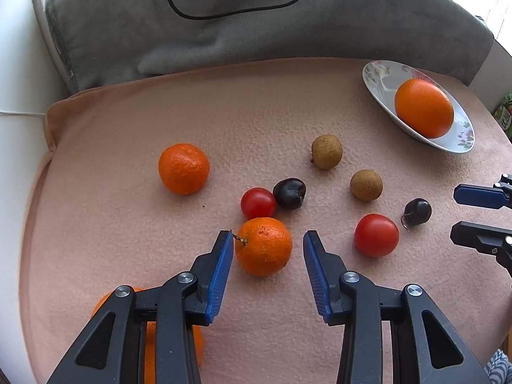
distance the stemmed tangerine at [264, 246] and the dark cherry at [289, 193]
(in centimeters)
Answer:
4.7
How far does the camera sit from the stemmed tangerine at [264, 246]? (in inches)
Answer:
4.7
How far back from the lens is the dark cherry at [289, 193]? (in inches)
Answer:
6.0
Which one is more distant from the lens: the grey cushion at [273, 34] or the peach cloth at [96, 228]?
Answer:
grey cushion
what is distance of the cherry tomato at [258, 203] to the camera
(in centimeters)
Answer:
14.7
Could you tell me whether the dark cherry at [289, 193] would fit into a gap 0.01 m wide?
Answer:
No
